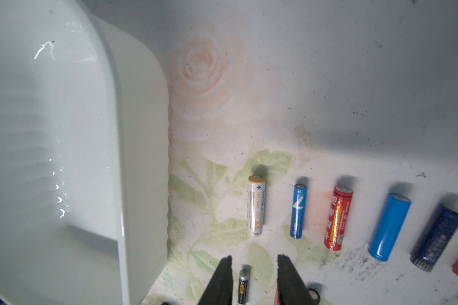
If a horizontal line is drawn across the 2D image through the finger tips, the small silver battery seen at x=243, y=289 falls below it.
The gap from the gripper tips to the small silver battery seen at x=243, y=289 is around 5 inches.
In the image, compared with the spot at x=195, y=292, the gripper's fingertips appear higher.
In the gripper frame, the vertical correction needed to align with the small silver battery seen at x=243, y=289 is 4 inches down.
